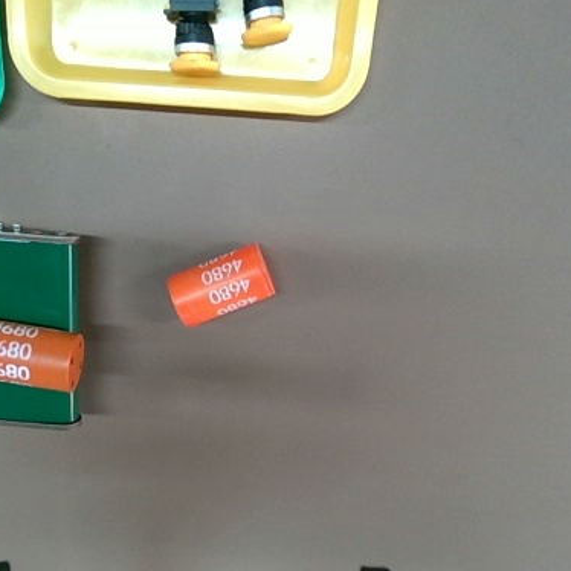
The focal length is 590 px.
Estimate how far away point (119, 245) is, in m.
0.507
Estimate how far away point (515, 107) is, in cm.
46.0
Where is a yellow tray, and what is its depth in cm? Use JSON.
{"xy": [81, 49], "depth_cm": 45.4}
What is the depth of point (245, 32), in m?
0.430
